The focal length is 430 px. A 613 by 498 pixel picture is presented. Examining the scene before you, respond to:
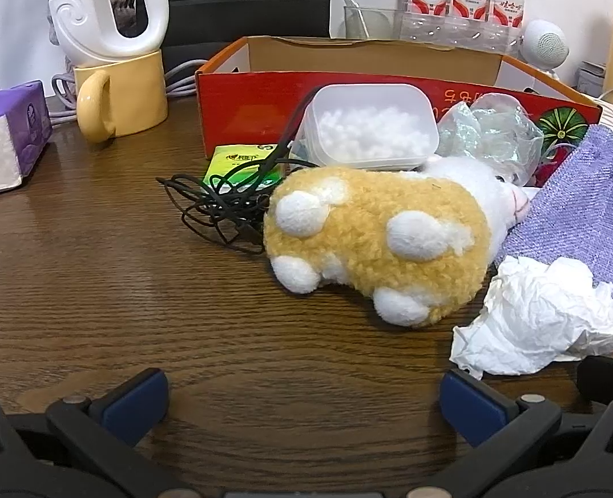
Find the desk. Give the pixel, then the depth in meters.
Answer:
(23, 288), 0.200 meters

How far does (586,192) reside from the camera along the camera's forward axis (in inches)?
8.55

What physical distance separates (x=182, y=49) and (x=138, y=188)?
0.303 m

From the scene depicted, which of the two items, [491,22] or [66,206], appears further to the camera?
[491,22]

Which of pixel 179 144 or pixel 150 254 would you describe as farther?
pixel 179 144

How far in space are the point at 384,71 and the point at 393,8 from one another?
0.568 feet

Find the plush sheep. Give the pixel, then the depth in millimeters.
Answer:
(377, 243), 160 millimeters

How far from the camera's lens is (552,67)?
0.544 metres

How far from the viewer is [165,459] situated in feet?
0.420

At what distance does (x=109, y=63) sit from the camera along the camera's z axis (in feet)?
1.142

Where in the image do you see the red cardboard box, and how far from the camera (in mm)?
(251, 117), 301 mm

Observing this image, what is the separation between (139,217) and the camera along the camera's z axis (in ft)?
0.842

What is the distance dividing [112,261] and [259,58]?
35.1 cm

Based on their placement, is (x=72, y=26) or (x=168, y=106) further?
(x=168, y=106)

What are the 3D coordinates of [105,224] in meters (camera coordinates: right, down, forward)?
(-0.128, -0.017, 0.251)

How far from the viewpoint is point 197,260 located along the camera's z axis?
0.220m

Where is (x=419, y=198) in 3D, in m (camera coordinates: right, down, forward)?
(0.042, -0.019, 0.157)

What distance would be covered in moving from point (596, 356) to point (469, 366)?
5.2cm

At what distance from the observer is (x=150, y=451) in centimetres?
13.0

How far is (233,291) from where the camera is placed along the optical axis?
201 mm
